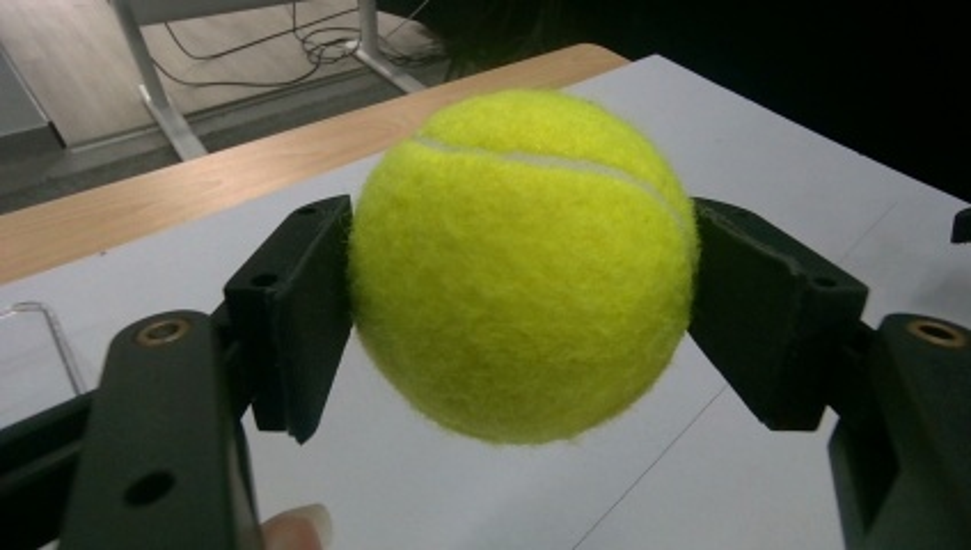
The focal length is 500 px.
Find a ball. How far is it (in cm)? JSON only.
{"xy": [523, 266], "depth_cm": 8.1}
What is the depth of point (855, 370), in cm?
7.4
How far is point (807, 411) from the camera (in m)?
0.083
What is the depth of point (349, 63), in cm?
201.6
